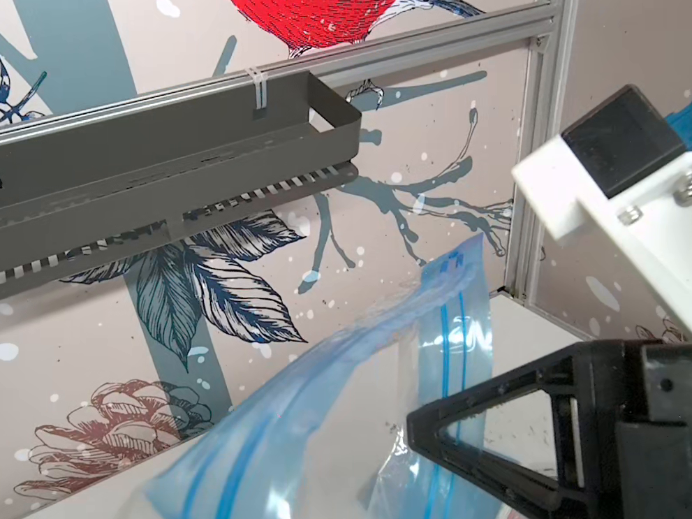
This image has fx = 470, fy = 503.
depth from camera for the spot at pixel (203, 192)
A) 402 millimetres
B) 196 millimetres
A
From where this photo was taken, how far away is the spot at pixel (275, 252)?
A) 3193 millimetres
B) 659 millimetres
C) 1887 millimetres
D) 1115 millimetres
B
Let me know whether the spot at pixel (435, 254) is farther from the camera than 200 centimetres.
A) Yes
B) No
B
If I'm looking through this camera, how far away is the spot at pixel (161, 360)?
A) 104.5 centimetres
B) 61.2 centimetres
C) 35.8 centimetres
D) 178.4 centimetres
B
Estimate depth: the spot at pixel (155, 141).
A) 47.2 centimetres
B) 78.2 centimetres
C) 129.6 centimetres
A
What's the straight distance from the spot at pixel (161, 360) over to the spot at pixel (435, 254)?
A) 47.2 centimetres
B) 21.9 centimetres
A
